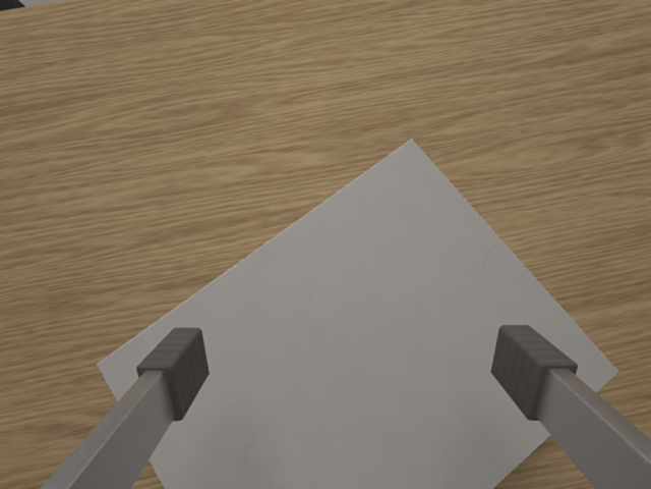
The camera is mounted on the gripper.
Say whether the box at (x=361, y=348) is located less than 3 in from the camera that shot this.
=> No
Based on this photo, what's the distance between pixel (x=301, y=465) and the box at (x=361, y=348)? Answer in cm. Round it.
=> About 5 cm apart.
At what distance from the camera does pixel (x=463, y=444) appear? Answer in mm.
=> Maybe 113 mm.
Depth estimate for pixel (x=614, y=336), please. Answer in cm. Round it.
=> 19 cm.
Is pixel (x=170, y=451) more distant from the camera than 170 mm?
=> No
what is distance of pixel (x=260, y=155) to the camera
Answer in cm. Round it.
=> Depth: 22 cm.
